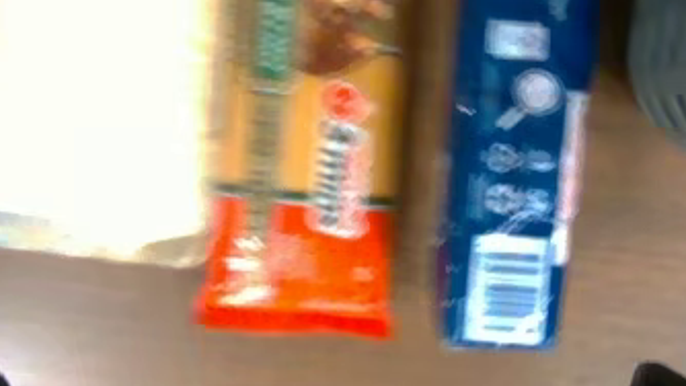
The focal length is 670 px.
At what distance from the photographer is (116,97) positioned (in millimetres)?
351

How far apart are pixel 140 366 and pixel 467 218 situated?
0.687 feet

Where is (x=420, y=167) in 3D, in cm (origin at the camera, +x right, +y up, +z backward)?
(4.1, 1.4, -35.6)

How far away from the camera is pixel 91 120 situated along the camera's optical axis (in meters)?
0.354

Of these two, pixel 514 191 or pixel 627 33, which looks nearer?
pixel 514 191

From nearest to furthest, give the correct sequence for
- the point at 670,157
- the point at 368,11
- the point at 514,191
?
the point at 514,191 → the point at 368,11 → the point at 670,157

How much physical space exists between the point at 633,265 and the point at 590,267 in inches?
0.89

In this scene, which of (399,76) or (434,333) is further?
(434,333)

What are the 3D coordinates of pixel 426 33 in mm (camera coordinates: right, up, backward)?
(44, 84, -348)

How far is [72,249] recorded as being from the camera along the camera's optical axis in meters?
0.367

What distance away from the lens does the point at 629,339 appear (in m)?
0.360

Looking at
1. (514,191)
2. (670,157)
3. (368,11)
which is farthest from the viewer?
(670,157)

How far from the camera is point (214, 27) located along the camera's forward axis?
1.136ft

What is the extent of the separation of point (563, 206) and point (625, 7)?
5.07 inches

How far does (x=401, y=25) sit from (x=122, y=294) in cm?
21.2

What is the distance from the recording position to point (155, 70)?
0.348 meters

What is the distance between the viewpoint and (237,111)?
1.104 ft

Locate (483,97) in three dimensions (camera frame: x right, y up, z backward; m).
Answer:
(0.059, 0.040, -0.280)

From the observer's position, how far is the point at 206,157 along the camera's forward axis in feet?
1.159

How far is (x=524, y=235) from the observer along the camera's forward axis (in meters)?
0.283

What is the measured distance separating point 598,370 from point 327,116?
0.201 meters

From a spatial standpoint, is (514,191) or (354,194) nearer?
(514,191)

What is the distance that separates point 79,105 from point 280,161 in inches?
4.61
